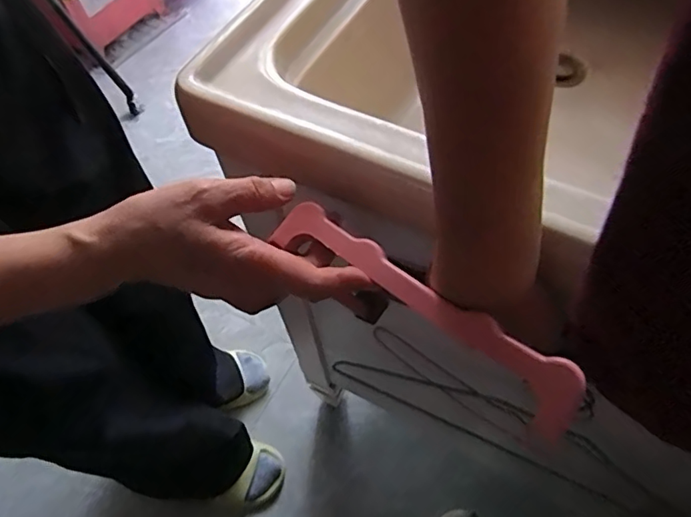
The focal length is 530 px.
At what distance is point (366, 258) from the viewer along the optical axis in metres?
0.33

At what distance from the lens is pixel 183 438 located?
0.81 metres

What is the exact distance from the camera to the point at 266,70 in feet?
1.32

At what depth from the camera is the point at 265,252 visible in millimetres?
310

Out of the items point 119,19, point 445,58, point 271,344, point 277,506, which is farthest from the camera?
point 119,19

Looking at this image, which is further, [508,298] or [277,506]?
[277,506]

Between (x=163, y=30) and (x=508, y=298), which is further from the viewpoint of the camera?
(x=163, y=30)

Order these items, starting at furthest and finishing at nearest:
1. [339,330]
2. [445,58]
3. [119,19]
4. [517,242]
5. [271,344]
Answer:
[119,19], [271,344], [339,330], [517,242], [445,58]

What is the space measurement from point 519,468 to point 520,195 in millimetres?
664

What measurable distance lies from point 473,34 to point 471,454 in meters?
0.75

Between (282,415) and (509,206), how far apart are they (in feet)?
2.94

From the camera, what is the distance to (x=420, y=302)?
1.036 feet

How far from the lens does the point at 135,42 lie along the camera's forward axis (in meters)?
1.71

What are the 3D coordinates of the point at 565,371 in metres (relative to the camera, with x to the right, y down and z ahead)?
(0.114, 0.058, 0.275)

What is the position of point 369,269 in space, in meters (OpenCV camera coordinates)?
(0.015, 0.007, 0.329)

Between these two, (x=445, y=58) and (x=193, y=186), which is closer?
(x=445, y=58)

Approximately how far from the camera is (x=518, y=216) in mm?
276

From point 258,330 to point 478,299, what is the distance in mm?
936

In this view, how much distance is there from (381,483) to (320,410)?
0.18 metres

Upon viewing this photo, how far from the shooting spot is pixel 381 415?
1.04 metres

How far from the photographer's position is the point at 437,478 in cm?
95.3

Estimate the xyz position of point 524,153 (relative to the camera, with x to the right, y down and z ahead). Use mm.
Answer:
(85, -50, 254)

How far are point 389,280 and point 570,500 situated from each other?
0.64 meters
